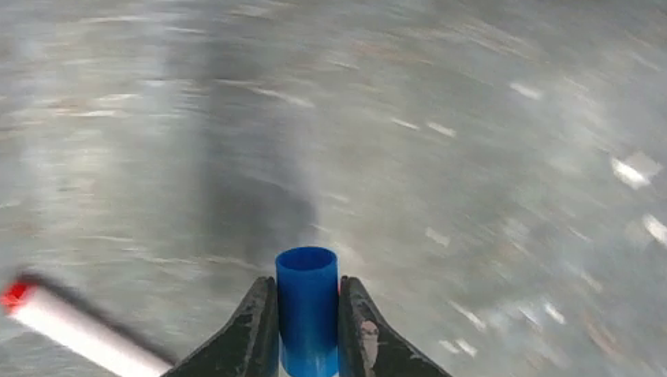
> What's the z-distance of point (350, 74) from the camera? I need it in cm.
15.3 cm
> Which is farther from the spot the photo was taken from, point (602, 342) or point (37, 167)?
Point (602, 342)
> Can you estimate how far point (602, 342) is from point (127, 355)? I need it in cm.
15.5 cm
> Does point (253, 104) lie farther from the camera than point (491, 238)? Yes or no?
No
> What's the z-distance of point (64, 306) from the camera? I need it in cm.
15.5 cm
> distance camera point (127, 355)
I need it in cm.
16.2 cm
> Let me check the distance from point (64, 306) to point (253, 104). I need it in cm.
7.5 cm
